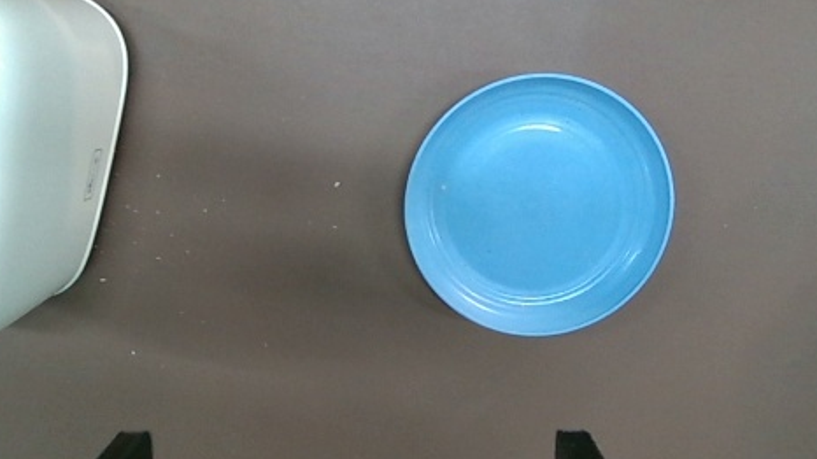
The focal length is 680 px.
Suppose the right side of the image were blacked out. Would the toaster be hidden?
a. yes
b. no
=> b. no
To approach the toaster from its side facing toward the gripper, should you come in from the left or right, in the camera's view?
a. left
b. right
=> b. right
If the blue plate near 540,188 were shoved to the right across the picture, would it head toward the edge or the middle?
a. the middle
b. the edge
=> b. the edge
